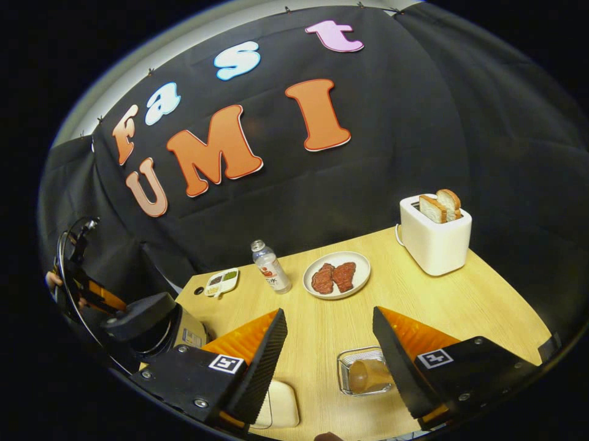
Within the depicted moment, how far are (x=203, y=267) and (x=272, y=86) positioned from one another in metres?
0.944

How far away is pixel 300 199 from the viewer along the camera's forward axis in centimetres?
69.7

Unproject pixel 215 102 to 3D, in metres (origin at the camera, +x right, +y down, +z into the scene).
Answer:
(-0.310, -0.480, 0.552)

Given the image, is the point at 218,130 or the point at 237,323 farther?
the point at 218,130

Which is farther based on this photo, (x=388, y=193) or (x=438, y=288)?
(x=388, y=193)

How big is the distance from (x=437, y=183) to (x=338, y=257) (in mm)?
493

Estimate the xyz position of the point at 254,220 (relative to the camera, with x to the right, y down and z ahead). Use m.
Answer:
(-0.157, 0.001, 0.756)

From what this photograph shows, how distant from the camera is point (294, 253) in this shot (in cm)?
80.5

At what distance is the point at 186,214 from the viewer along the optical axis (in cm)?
77.0

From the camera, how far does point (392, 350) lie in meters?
0.075

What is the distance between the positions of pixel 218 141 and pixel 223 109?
0.458 feet

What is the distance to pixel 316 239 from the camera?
0.762m

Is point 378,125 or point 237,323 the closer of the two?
point 237,323

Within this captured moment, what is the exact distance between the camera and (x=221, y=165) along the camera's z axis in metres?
0.665

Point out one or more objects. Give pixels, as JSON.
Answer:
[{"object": "clear square container", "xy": [364, 371]}, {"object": "cooker", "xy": [154, 328]}]

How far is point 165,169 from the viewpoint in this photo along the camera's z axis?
2.203 ft

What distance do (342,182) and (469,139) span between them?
1.789 ft

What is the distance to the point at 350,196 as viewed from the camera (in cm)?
66.7
